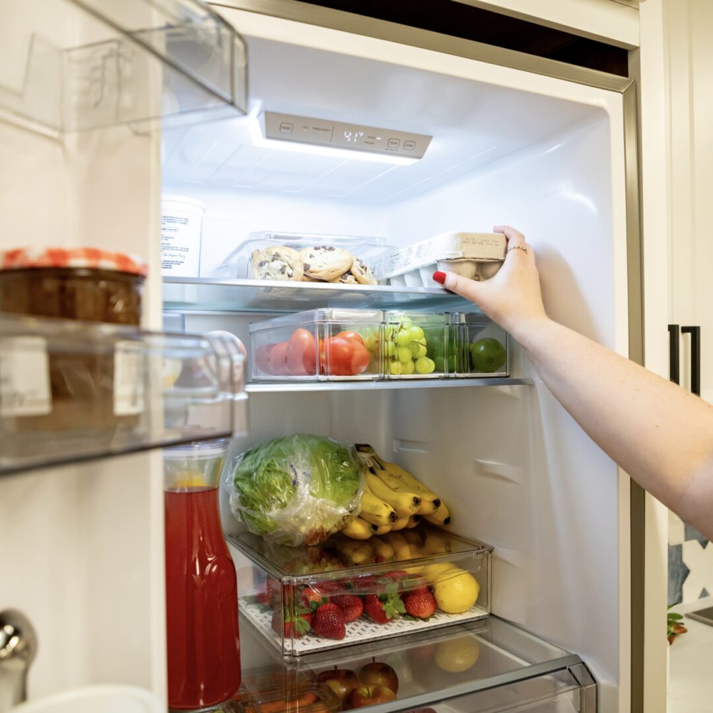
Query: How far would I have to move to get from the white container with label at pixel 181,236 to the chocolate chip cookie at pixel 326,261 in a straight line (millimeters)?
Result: Around 204 mm
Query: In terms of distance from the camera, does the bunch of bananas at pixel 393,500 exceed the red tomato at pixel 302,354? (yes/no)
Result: Yes
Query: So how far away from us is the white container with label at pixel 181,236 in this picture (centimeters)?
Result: Around 138.8 cm
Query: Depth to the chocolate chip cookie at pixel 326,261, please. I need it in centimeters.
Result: Around 144.2 cm
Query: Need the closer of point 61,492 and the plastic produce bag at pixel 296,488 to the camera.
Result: Point 61,492
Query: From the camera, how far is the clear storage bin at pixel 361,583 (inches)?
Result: Around 58.1 in
